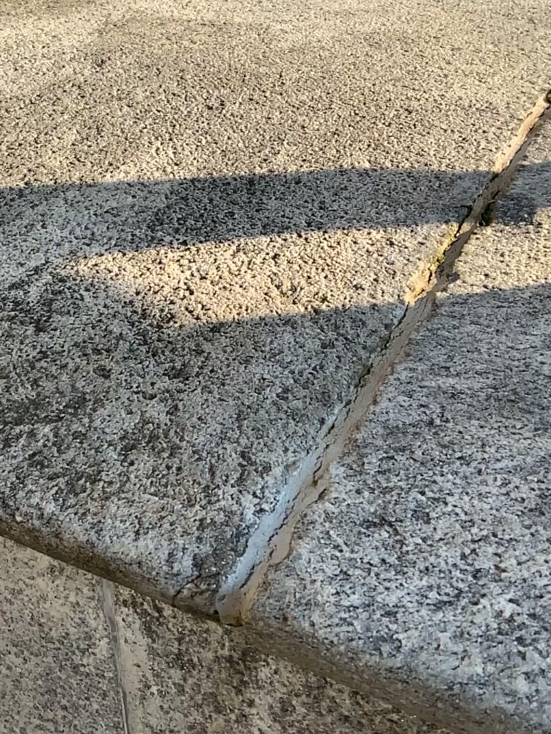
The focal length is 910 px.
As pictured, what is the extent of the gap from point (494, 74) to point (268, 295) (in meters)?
0.57

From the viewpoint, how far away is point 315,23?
1295mm

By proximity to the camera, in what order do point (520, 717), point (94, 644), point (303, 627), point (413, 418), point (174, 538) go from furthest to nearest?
point (94, 644) → point (413, 418) → point (174, 538) → point (303, 627) → point (520, 717)

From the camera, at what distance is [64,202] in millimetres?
812

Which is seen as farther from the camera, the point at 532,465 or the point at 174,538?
the point at 532,465

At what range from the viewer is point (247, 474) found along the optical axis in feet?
1.74

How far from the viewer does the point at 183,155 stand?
0.89 m

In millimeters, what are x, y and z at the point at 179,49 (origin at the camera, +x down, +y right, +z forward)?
(-427, -129, 1184)

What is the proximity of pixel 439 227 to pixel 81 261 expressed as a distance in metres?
0.30

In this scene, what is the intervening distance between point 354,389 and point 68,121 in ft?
1.80

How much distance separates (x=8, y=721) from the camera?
37.5 inches

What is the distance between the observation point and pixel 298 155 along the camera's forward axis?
34.8 inches

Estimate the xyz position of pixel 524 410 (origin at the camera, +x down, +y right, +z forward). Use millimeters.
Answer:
(27, 154, 573)

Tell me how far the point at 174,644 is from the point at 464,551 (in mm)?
326

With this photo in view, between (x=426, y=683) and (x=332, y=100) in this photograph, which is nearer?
(x=426, y=683)

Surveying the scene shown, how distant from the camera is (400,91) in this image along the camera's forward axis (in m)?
1.03

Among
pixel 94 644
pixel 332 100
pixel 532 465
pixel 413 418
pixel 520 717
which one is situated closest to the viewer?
pixel 520 717

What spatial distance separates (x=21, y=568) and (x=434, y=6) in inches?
42.6

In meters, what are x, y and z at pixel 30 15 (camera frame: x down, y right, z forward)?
(-0.55, -0.38, 1.36)

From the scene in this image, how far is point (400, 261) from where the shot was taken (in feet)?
2.36

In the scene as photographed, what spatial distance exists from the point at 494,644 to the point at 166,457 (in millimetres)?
211

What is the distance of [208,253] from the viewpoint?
73 centimetres

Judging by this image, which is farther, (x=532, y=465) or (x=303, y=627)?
(x=532, y=465)
